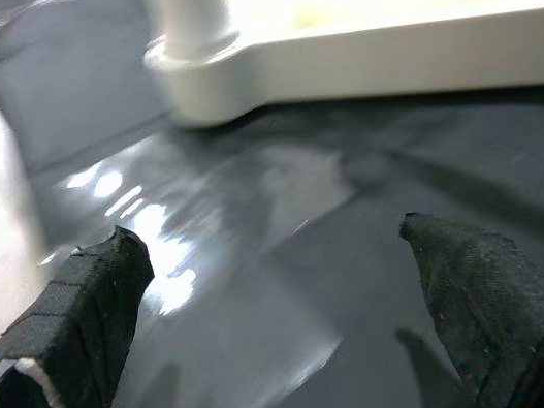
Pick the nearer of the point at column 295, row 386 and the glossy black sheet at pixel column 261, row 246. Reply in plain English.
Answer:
Between the point at column 295, row 386 and the glossy black sheet at pixel column 261, row 246, the lens is nearest to the point at column 295, row 386.
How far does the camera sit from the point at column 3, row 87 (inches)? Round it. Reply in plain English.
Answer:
In camera coordinates, the point at column 3, row 87 has a depth of 13 inches.
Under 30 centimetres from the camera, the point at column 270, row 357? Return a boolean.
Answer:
true
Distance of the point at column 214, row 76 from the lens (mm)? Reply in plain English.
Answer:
The z-distance from the camera to the point at column 214, row 76 is 221 millimetres.
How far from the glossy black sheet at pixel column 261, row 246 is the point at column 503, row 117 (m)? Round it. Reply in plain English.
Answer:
The segment joining the point at column 503, row 117 and the glossy black sheet at pixel column 261, row 246 has a length of 0.13 metres.
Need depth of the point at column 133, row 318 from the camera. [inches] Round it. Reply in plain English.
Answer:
The point at column 133, row 318 appears at a camera distance of 4 inches.
